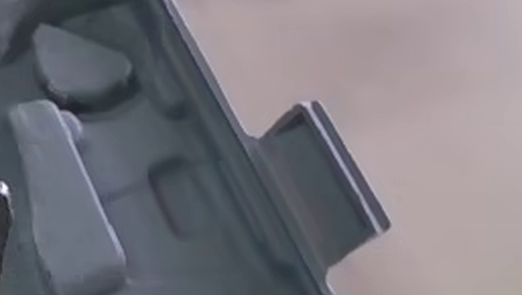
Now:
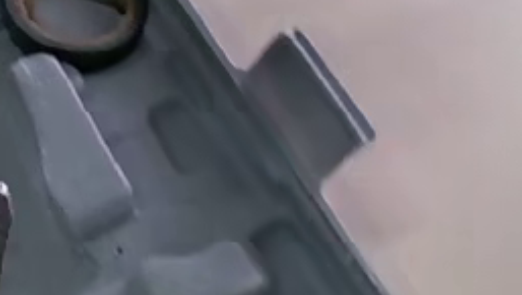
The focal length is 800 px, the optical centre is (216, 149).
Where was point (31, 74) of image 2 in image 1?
[28, 121]
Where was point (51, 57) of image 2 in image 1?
[51, 104]
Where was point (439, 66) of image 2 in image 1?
[463, 144]
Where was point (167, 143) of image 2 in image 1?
[167, 207]
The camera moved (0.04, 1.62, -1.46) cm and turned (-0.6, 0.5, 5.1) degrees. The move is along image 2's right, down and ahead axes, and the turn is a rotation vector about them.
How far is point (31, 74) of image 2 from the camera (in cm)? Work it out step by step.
In image 1: (28, 121)
Lens distortion: small
With the camera's turn undone = (28, 121) rotated by (0.6, -0.5, -5.1) degrees = (18, 130)
Shift in y = 130 − 74 = 56 px
Pixels from centre = 130 − 149 = -19 px
Depth = (focal length × move down − pixels from centre × move ahead) / shift = (800 × 1.62 − (-19) × (-1.46)) / 56 = (1296 − 27.74) / 56 = 1268.26 / 56 = 22.6 cm
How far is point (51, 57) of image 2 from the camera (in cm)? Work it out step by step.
In image 1: (51, 104)
Lens distortion: small
With the camera's turn undone = (51, 104) rotated by (0.6, -0.5, -5.1) degrees = (40, 111)
Shift in y = 111 − 57 = 54 px
Pixels from centre = 111 − 149 = -38 px
Depth = (focal length × move down − pixels from centre × move ahead) / shift = (800 × 1.62 − (-38) × (-1.46)) / 54 = (1296 − 55.48) / 54 = 1240.52 / 54 = 23.0 cm
